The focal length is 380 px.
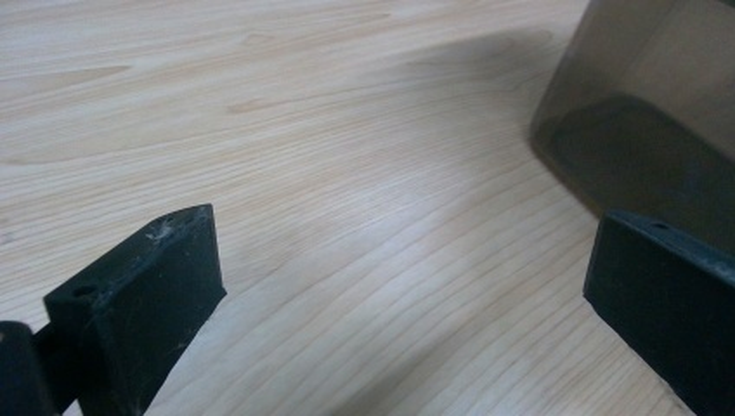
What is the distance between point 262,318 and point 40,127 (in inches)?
5.50

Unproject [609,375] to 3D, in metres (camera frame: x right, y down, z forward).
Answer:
(0.091, 0.063, 0.140)

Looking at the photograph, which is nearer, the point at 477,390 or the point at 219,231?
the point at 477,390

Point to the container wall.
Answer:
(640, 130)

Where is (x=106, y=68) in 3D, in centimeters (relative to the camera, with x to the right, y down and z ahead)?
(-14.0, -7.5, 20.0)

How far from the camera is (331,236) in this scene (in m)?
0.158

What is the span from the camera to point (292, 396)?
0.121m

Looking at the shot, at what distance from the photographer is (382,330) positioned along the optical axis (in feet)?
0.452

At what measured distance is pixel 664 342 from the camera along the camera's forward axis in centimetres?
7.2

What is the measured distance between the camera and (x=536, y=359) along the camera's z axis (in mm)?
139

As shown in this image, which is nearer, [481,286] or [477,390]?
[477,390]

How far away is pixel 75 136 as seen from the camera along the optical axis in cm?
17.0

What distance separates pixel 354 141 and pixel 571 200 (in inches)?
4.50

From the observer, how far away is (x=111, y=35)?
0.217 metres

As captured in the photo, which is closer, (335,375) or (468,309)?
(335,375)

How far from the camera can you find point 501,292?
15.4 cm
